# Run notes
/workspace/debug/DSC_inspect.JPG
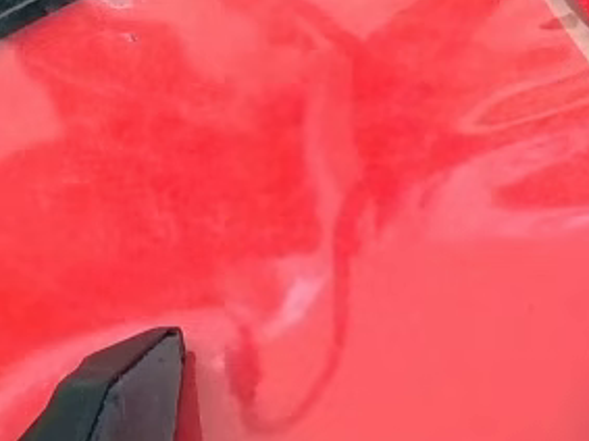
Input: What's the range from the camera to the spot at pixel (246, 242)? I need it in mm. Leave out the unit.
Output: 144
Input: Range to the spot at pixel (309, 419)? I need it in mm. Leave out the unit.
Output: 127
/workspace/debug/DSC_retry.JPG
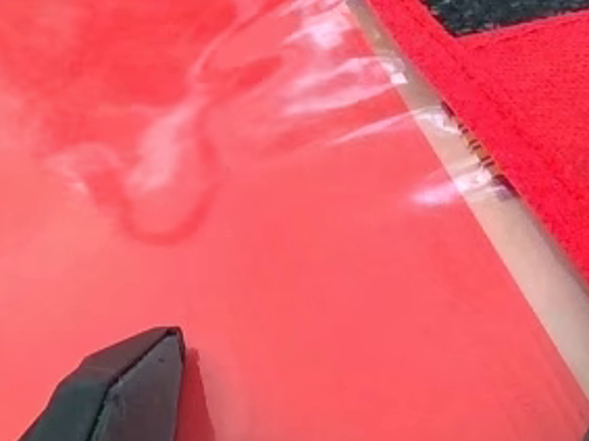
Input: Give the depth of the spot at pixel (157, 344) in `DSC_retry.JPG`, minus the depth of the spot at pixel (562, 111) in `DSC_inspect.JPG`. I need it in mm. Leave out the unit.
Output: -34
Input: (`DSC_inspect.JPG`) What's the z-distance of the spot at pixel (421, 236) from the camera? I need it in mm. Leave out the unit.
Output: 140
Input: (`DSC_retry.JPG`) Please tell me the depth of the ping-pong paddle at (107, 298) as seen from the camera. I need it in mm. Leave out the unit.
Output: 136
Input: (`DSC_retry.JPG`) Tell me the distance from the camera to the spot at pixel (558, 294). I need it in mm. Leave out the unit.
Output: 135
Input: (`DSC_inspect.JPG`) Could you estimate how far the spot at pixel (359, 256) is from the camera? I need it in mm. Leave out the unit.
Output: 139
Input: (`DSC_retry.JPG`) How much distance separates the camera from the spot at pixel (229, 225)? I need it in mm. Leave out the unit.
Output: 145
